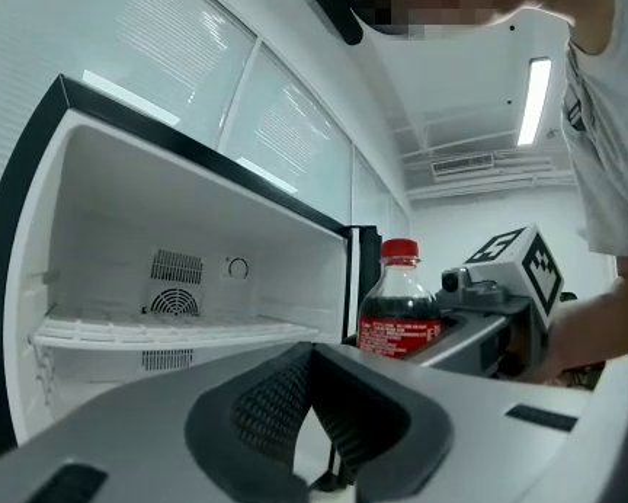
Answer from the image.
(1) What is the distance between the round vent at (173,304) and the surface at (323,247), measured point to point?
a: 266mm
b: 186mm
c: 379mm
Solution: a: 266mm
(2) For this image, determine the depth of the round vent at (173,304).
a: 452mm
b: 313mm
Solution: b: 313mm
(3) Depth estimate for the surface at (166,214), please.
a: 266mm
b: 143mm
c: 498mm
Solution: a: 266mm
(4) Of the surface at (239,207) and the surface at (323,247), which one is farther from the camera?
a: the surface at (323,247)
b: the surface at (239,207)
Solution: a: the surface at (323,247)
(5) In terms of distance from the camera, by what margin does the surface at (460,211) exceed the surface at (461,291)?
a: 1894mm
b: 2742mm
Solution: b: 2742mm
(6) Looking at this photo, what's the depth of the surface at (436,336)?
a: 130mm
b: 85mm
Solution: a: 130mm
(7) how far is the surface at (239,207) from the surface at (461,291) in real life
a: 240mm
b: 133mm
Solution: a: 240mm
